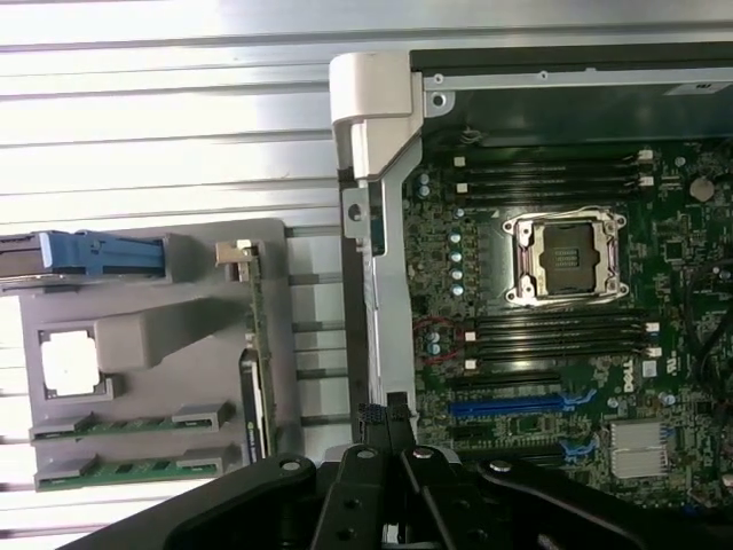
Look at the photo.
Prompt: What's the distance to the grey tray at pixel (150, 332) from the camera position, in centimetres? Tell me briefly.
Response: Depth: 23.5 centimeters.

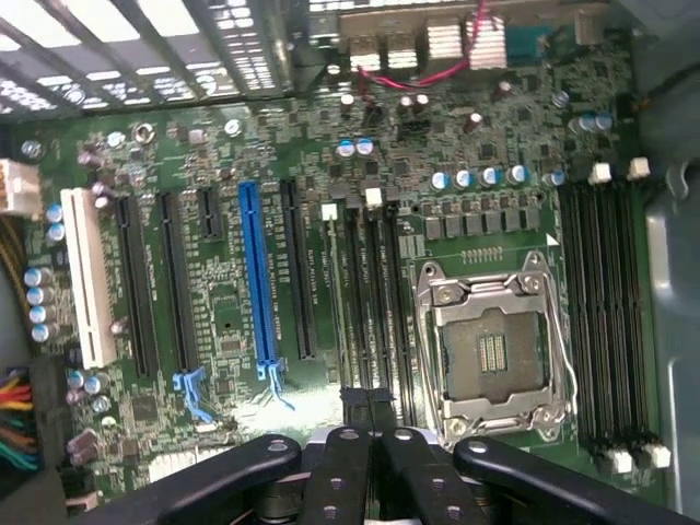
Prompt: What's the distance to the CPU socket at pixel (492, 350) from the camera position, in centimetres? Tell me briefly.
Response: Depth: 22.5 centimeters.

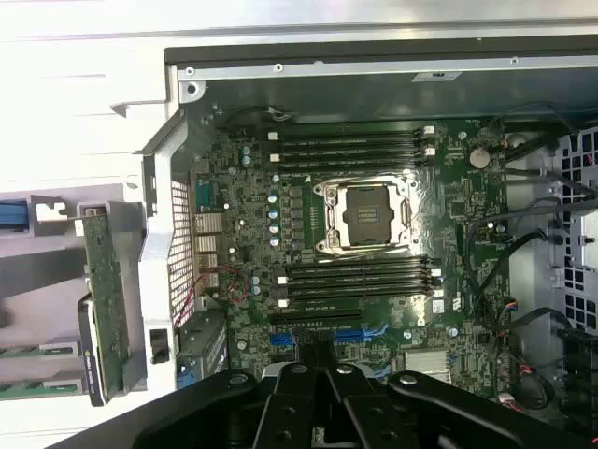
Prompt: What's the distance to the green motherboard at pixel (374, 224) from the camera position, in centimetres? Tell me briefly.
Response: Depth: 35.9 centimeters.

